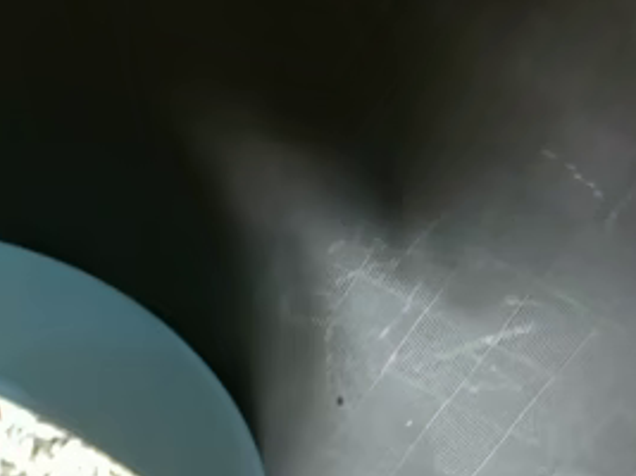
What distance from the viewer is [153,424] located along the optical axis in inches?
3.51

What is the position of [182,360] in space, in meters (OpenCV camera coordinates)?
(-0.020, 0.018, 0.113)

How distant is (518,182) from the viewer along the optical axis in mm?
110

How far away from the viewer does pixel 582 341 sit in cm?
12.0

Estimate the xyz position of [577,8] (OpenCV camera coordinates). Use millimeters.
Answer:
(34, -30, 101)

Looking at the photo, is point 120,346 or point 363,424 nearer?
point 120,346

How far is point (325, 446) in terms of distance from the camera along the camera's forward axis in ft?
0.422

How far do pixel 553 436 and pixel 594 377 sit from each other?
1.3 cm

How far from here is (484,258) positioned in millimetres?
115

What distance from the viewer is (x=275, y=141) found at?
10.9cm

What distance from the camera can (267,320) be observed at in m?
0.120

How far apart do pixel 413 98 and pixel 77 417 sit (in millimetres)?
60

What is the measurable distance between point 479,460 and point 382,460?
1.7 cm

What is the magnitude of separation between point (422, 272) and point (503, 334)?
0.66 inches

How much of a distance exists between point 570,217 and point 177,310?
2.38 inches

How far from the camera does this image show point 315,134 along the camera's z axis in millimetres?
109

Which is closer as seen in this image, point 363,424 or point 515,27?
point 515,27

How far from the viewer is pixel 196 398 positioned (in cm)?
10.6

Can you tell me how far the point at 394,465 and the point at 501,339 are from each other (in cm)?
2.9

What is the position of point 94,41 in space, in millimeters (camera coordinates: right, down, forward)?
(-30, -26, 104)
